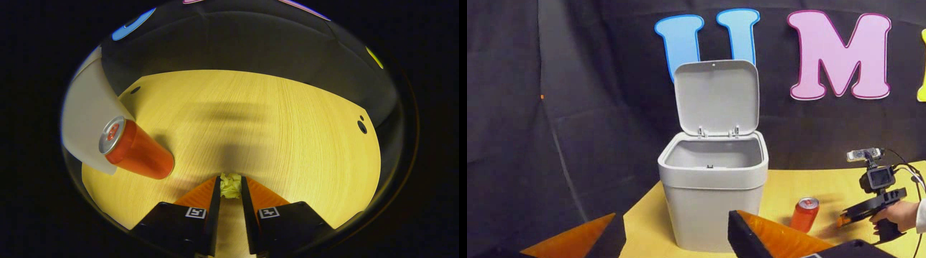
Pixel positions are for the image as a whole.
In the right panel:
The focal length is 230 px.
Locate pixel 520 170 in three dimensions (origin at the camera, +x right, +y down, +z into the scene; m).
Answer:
(-0.630, 0.195, 0.646)

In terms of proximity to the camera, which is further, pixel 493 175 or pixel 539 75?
pixel 539 75

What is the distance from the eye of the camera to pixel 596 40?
74.3 centimetres

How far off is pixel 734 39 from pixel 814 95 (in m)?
0.334

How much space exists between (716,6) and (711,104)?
375mm

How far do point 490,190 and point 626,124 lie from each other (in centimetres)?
63.2

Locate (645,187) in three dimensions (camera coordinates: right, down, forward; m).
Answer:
(-0.241, 0.328, 1.075)

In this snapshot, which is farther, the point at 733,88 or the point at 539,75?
the point at 539,75

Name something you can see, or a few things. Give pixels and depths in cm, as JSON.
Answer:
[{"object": "boxy grey plastic bin", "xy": [714, 197], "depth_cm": 45.2}, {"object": "can", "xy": [805, 213], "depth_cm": 49.6}]

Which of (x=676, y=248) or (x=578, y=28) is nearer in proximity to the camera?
(x=676, y=248)

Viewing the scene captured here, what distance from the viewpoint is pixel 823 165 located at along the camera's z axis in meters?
0.798

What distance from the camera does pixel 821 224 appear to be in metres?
0.548

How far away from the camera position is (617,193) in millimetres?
1041

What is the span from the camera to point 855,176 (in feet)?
2.353

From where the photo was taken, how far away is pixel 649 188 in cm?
107.3

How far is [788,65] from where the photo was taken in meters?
0.672

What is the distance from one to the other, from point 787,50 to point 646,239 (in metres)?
0.776

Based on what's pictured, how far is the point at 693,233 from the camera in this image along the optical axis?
511mm
